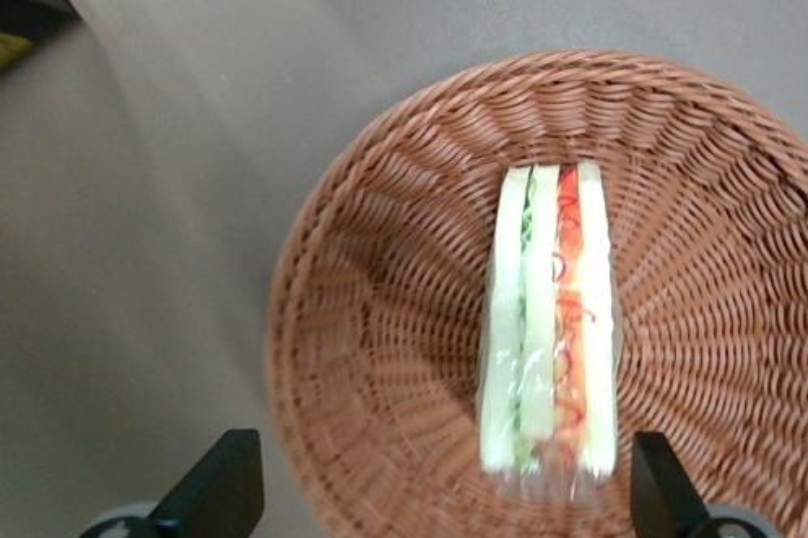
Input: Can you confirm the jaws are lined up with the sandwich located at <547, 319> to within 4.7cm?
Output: yes
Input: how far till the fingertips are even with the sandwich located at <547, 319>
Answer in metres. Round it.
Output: 0.09
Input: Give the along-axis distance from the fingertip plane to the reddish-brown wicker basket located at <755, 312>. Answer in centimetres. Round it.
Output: 17
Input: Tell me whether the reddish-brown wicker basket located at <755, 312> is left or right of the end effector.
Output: right
